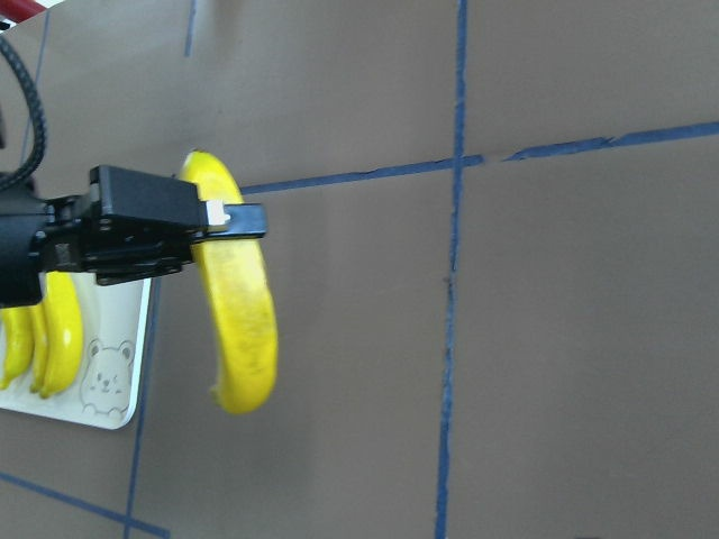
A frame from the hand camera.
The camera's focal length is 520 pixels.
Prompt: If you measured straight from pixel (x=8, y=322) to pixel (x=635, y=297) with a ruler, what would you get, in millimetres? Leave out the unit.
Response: 845

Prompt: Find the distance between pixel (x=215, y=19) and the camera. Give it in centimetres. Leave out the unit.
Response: 70.0

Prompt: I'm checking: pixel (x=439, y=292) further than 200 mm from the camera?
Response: yes

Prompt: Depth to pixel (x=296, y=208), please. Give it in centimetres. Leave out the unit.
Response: 57.4

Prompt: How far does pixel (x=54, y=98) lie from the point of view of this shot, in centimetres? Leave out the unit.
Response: 88.9

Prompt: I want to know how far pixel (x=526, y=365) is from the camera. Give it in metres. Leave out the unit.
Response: 0.422

